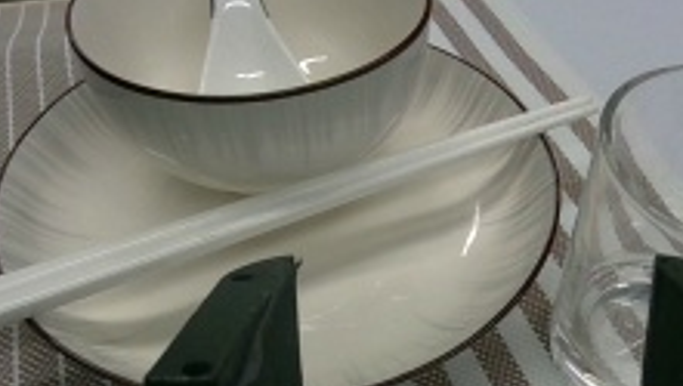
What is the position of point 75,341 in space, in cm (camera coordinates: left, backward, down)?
(7.1, -18.7, 4.1)

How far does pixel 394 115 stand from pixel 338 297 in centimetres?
6.2

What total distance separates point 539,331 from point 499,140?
2.66 inches

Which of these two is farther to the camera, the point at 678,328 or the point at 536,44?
the point at 536,44

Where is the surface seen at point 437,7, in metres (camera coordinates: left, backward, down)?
(-0.053, -0.367, -0.099)

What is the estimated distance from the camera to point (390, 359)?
192 mm

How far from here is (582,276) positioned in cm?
17.2

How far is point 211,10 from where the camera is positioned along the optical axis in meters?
0.26

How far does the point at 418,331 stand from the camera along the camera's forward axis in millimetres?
204

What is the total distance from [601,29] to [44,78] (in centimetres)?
27.5

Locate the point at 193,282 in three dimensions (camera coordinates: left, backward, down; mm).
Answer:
(48, -226, 30)

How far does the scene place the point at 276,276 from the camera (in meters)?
0.09

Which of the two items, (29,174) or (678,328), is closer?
(678,328)

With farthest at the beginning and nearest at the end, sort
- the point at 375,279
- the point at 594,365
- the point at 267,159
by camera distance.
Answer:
the point at 375,279 > the point at 267,159 > the point at 594,365

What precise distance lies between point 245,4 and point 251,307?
0.19 meters

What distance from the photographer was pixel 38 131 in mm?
246

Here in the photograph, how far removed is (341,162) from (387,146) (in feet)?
0.22

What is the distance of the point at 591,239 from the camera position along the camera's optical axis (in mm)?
163

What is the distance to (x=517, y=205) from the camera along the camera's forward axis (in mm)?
231

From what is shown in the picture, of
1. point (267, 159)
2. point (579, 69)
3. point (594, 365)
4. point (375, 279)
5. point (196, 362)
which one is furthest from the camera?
point (579, 69)

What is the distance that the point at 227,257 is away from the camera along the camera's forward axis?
0.23m

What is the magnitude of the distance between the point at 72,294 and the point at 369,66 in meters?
0.10

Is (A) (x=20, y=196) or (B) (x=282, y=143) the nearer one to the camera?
(B) (x=282, y=143)
